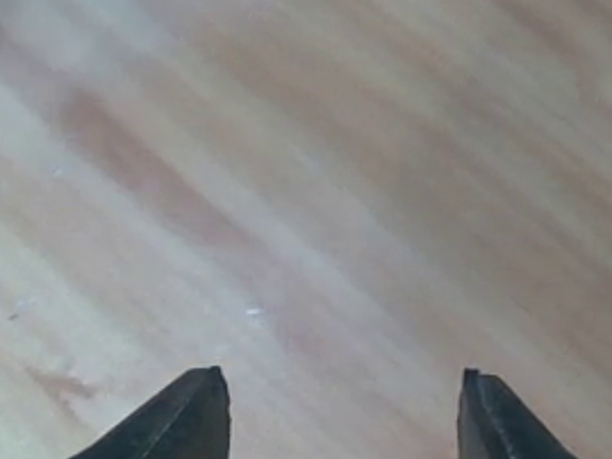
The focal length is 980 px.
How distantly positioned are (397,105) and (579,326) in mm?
67

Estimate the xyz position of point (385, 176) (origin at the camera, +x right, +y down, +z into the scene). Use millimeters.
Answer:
(20, -13, 234)

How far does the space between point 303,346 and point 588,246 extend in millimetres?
74

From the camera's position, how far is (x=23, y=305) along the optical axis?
0.28 metres

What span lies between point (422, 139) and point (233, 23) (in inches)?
2.27

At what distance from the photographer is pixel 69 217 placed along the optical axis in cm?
27.0

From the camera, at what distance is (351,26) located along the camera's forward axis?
236 millimetres

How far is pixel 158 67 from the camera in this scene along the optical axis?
0.845 feet

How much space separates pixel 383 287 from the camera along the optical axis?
23.5 cm

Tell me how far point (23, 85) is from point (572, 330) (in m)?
0.16

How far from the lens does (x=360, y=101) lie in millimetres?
236

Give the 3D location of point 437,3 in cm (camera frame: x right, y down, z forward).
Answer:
(3.1, -5.2, 22.7)

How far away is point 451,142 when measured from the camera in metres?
0.23

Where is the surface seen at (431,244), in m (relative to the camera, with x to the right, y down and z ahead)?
(0.030, 0.004, 0.230)

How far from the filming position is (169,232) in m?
0.26

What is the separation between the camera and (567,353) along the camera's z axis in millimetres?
218

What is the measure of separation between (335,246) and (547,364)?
0.191 feet

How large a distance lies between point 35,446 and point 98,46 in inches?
4.43
